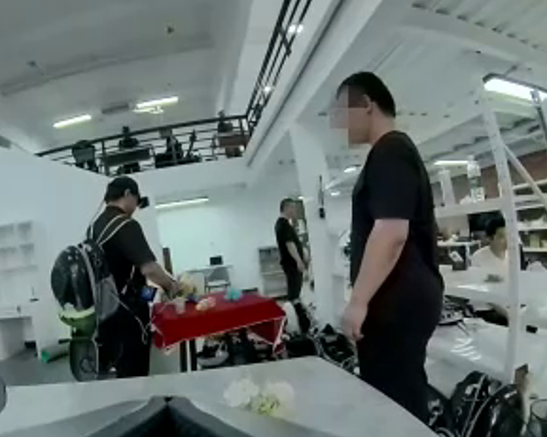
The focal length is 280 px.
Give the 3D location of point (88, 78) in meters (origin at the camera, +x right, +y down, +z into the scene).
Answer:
(-4.182, -3.626, 5.687)

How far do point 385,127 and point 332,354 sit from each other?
1.980 metres

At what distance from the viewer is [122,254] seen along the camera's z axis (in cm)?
131.5

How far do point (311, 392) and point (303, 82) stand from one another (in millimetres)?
2732

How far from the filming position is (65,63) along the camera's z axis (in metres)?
4.986

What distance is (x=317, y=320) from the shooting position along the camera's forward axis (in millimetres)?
3051

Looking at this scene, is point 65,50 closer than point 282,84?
No

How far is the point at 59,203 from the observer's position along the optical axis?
10.094 feet

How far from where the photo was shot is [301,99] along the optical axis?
289.0 cm

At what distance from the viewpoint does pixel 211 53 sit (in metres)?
6.531

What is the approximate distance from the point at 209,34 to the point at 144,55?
1550 mm

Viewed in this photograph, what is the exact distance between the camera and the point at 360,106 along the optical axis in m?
1.151

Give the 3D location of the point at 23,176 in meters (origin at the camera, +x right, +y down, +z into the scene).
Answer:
(-3.350, -0.716, 2.953)

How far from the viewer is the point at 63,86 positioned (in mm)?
5519

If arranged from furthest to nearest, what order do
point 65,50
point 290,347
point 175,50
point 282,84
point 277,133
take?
point 175,50 > point 65,50 > point 277,133 > point 282,84 > point 290,347

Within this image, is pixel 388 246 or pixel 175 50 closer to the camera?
pixel 388 246

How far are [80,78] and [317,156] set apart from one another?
20.076 feet

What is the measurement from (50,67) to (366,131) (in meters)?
7.101

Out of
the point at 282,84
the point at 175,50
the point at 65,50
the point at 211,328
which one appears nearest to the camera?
the point at 211,328

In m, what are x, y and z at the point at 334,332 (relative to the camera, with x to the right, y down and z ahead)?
(0.627, 1.069, 2.746)

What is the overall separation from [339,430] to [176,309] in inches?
54.29

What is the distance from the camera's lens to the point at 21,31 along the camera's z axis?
3687 millimetres

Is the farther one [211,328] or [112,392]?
[211,328]
